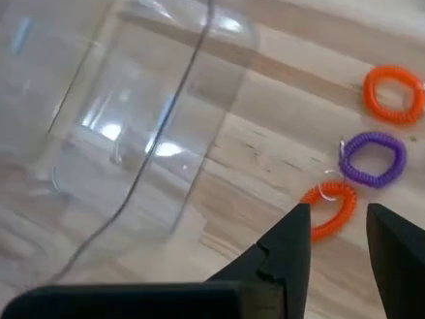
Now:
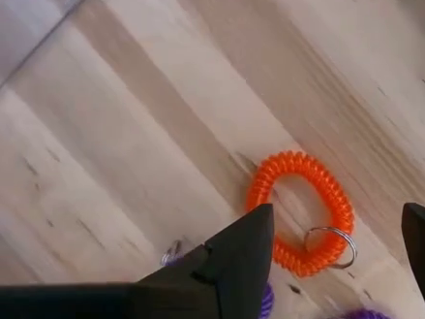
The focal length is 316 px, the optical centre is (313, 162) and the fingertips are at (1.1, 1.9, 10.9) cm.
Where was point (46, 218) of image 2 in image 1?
[265, 168]
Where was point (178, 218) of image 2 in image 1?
[334, 131]
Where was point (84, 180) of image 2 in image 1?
[280, 139]
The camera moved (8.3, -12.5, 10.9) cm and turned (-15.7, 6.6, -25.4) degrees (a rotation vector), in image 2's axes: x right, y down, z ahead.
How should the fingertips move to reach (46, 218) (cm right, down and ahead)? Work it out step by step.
Same point in image 1: (265, 168)
Lens distortion: small
With the camera's turn undone = (265, 168) rotated by (15.7, -6.6, 25.4) degrees = (247, 50)
Shift in x = 247 - 46 = 201 px
Pixels from centre = 247 - 313 = -66 px
Depth = (focal length * move right - pixels from centre * move ahead) / shift = (316 * 8.3 - (-66) * 10.9) / 201 = (2622.8 - (-719.4)) / 201 = 3342.2 / 201 = 16.6 cm
Right of the camera: about -14.3 cm
Down from the camera: about 3.0 cm
Offset = (right, down, depth) - fingertips = (-14.3, 3.0, 16.6) - (1.1, 1.9, 10.9) = (-15.4, 1.1, 5.7) cm
Between the fingers? no
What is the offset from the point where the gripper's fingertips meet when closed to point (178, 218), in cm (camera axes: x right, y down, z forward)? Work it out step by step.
Same point in image 1: (334, 131)
Lens distortion: small
With the camera's turn undone = (334, 131) rotated by (15.7, -6.6, 25.4) degrees = (330, 47)
Shift in y = 47 - 218 = -171 px
Pixels from centre = 47 - 162 = -115 px
Depth = (focal length * move down - pixels from centre * move ahead) / shift = (316 * (-12.5) - (-115) * 10.9) / (-171) = (-3950 - (-1253.5)) / (-171) = -2696.5 / (-171) = 15.8 cm
Right of the camera = (x - centre x) * depth / focal length = (178 - 313) * 15.8 / 316 = -6.8 cm
Down from the camera = (y - centre y) * depth / focal length = (218 - 162) * 15.8 / 316 = 2.8 cm
Offset = (right, down, depth) - fingertips = (-6.8, 2.8, 15.8) - (1.1, 1.9, 10.9) = (-7.9, 0.9, 4.9) cm
Between the fingers? no
